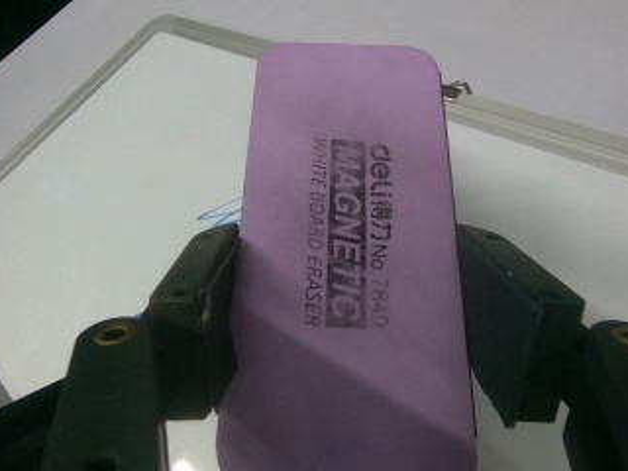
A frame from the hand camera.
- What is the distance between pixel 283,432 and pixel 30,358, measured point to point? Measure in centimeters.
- Close to 19.2 centimeters.
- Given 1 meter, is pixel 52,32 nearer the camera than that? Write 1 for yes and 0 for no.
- 1
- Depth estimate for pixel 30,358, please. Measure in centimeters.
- Estimated at 21.0 centimeters.
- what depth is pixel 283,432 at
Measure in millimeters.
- 80 millimeters.
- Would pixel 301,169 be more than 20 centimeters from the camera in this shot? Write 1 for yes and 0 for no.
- 0
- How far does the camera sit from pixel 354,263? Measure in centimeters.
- Depth: 8.9 centimeters.
